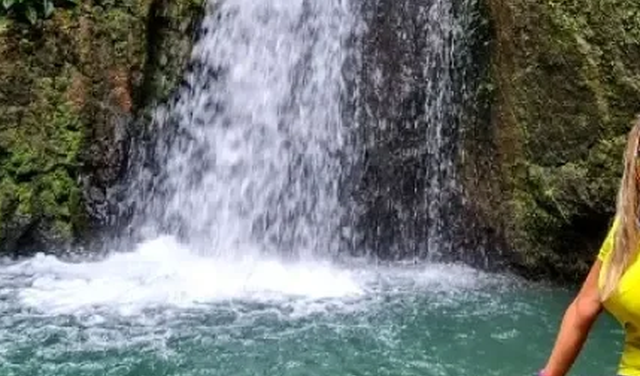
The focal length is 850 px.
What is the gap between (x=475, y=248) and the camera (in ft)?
30.1

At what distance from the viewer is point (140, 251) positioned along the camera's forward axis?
32.8ft

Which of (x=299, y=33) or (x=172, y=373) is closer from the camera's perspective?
(x=172, y=373)

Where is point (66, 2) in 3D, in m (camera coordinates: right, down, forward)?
(-2.84, -2.09, 10.31)

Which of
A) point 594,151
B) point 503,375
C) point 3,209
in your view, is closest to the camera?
point 503,375

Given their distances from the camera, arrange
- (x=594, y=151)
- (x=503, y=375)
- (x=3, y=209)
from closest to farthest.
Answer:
(x=503, y=375) → (x=594, y=151) → (x=3, y=209)

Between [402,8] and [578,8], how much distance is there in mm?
2439

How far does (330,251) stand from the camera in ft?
32.0

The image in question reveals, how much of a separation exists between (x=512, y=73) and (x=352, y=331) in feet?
11.1

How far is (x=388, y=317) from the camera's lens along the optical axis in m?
7.24

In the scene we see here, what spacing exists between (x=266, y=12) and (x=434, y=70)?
233 centimetres

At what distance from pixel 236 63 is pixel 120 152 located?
173cm

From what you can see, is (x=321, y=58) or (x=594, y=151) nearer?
(x=594, y=151)

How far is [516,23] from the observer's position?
28.0ft

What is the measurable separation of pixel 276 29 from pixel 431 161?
8.44ft

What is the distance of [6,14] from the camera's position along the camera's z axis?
33.4 ft

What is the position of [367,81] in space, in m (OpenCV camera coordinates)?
(0.56, -1.24, 10.02)

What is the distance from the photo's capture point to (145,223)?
33.7 feet

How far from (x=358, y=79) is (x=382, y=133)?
70 cm

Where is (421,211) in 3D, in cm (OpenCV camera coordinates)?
(115, 26, 959)

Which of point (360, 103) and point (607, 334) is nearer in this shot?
point (607, 334)

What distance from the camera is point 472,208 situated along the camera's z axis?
30.2 feet

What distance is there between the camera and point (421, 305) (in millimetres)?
7564
